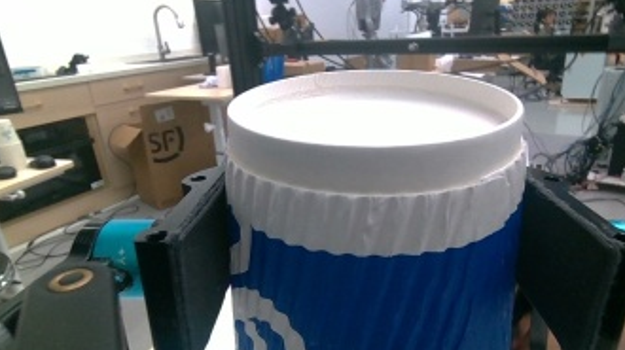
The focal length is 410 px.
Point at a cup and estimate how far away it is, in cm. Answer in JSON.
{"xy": [374, 246], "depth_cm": 6.9}
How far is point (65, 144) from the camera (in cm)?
241.2
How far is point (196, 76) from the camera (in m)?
3.039
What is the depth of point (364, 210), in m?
0.067
